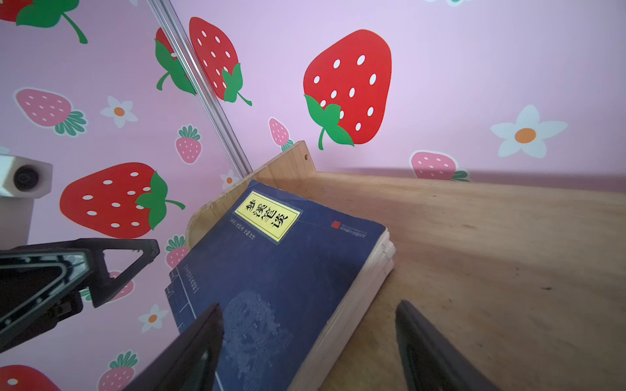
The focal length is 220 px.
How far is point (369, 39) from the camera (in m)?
0.317
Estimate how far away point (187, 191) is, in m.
0.609
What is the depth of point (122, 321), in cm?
52.1
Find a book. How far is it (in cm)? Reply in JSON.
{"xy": [292, 264], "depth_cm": 15.2}
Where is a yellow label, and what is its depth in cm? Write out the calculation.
Location: (266, 213)
Edge pixels: (256, 227), (275, 200)
Size in pixels = sqrt((275 - 256)^2 + (227 - 200)^2) = 33 px
Real size: about 3.0 cm
Depth = focal length * real size / size in pixels = 220 * 3.0 / 33 = 20.0 cm
